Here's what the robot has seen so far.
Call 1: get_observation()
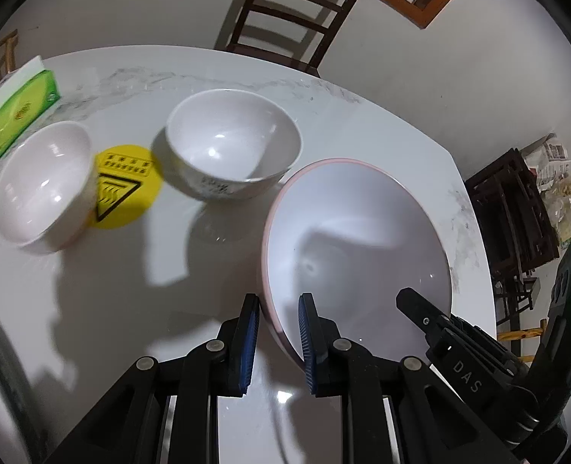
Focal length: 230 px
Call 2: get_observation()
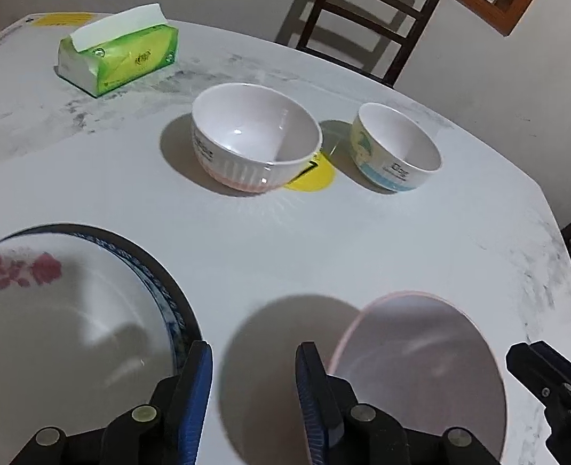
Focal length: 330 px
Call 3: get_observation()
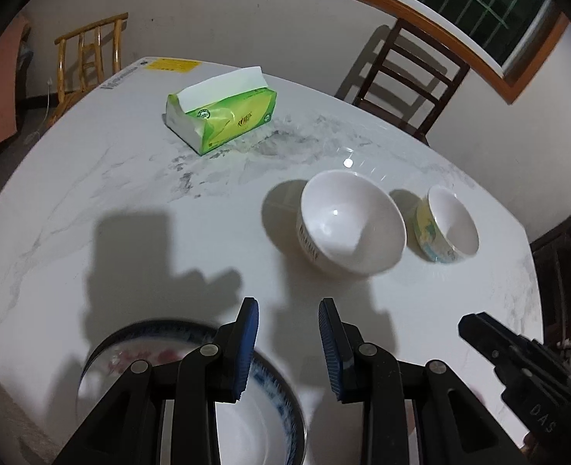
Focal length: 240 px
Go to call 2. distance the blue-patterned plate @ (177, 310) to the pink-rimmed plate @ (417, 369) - 7.1 inches
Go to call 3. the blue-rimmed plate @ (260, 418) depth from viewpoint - 5.8 inches
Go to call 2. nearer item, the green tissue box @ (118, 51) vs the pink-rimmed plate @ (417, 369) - the pink-rimmed plate
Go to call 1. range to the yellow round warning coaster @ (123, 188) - 7.0 inches
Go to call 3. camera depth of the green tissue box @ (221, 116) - 10.2 inches
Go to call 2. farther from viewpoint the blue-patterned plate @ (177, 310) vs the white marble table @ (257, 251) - the white marble table
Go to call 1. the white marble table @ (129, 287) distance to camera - 5.9 inches
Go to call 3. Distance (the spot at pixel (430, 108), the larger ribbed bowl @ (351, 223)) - 39.9 inches
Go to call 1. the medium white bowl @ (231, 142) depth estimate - 9.3 inches
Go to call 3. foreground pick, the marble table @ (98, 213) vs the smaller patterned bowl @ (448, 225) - the marble table
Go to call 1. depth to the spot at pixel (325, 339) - 3.3 inches
